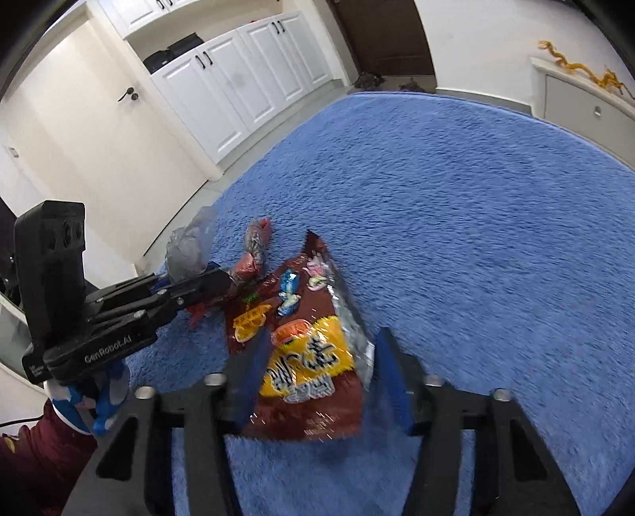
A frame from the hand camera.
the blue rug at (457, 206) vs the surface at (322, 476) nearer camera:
the surface at (322, 476)
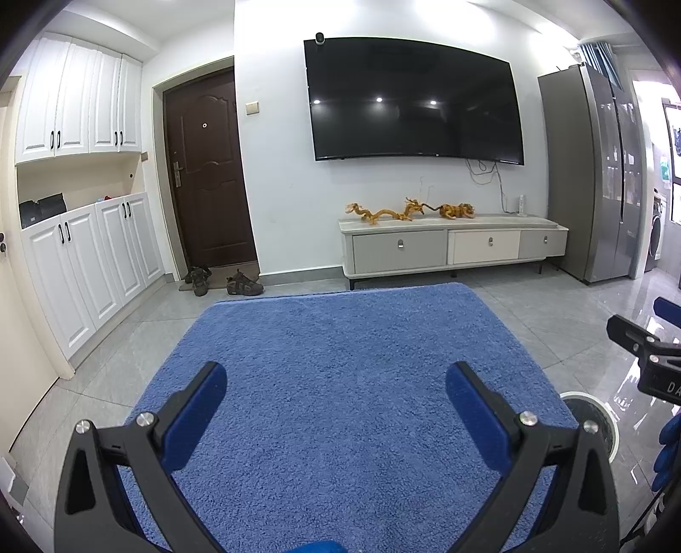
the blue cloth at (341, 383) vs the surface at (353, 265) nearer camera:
the blue cloth at (341, 383)
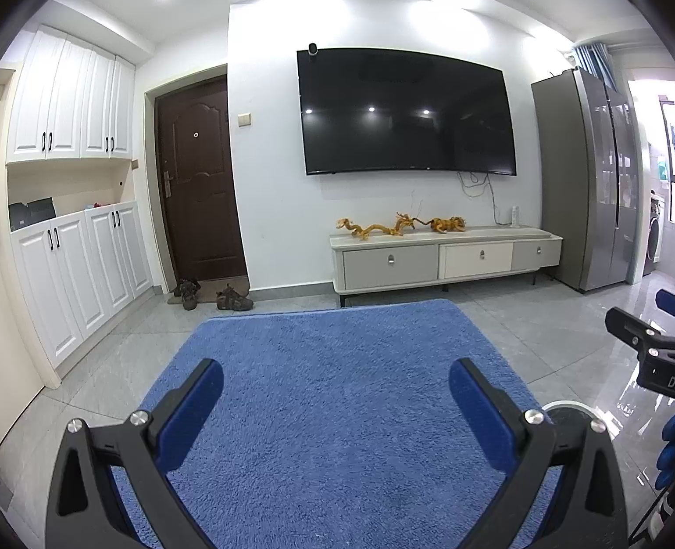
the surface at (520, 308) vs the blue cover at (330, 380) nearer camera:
the blue cover at (330, 380)
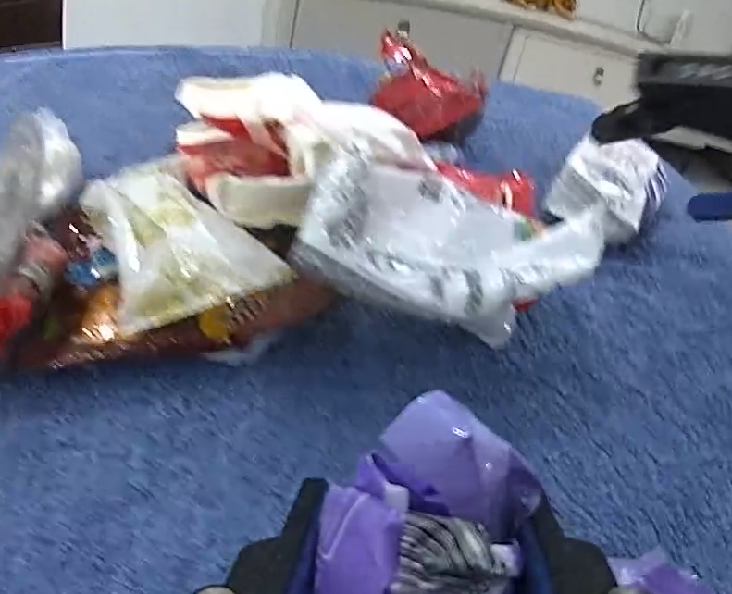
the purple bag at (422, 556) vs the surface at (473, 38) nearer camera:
the purple bag at (422, 556)
